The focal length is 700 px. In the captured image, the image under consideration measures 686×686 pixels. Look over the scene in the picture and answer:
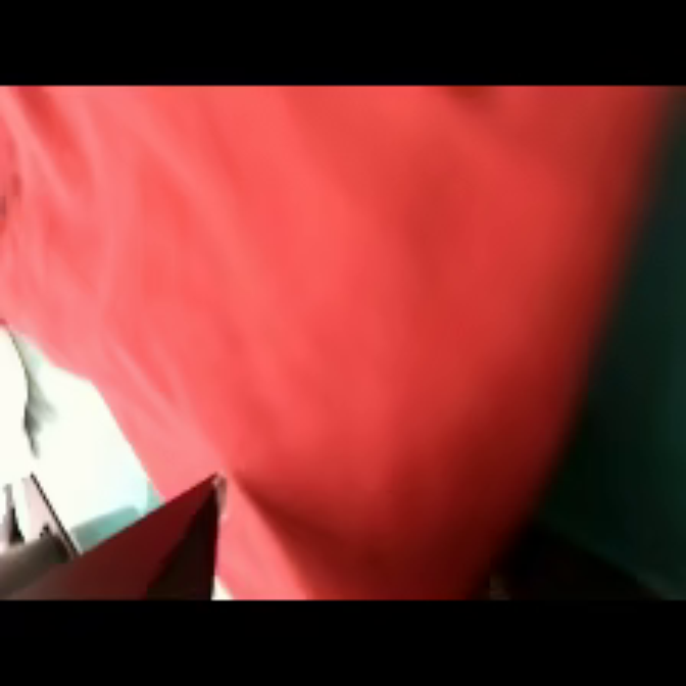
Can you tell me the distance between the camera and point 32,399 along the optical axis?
558 millimetres

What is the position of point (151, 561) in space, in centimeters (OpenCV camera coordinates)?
(-2.4, 3.0, 11.7)

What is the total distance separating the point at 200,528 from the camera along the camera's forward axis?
0.138 metres

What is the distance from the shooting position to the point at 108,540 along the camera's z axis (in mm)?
125

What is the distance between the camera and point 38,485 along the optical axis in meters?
0.627

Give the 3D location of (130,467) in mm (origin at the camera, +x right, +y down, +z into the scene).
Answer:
(-93, 48, 391)

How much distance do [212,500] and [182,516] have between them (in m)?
0.012

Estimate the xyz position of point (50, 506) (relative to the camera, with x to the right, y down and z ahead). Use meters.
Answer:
(-0.214, 0.109, 0.608)

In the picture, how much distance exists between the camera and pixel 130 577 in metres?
0.111

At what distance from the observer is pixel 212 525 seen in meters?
0.146

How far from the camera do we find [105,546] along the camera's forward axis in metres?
0.122

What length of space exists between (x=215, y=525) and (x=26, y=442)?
51.9cm

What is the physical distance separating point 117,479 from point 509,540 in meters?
0.331

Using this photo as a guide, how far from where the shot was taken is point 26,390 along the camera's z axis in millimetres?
564

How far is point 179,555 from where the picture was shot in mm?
125

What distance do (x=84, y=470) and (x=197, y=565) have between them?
37.6 cm
